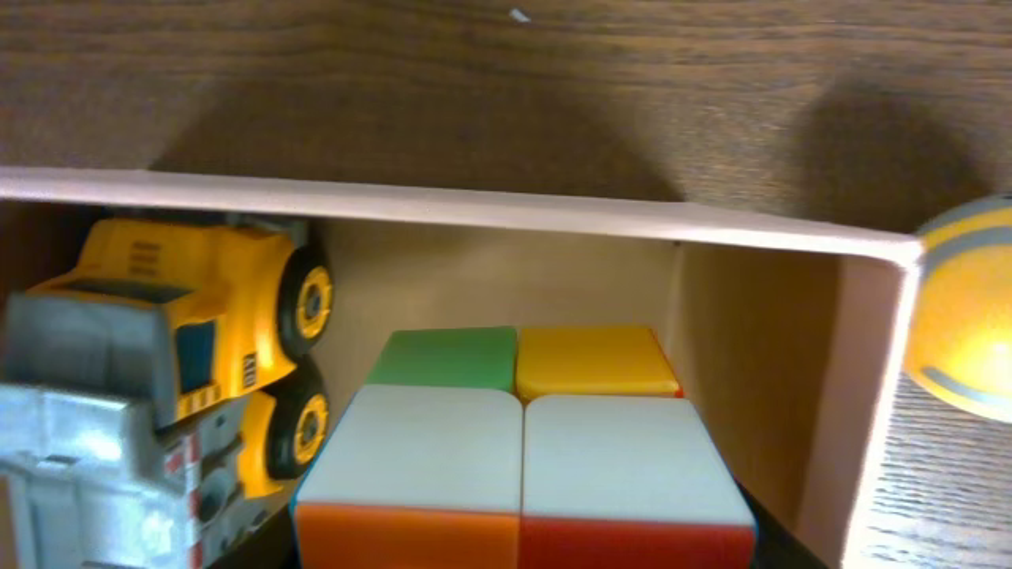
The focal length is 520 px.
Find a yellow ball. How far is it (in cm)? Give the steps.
Pixel: (957, 362)
Endpoints: (958, 207), (958, 406)
Apparent size = 406 - 207 = 199 px
Physical size ~ 5.0 cm
Depth = focal length * physical size / apparent size = 520 * 5.0 / 199 = 13.1 cm
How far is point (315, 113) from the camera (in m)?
0.167
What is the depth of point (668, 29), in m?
0.154
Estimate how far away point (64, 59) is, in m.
0.172
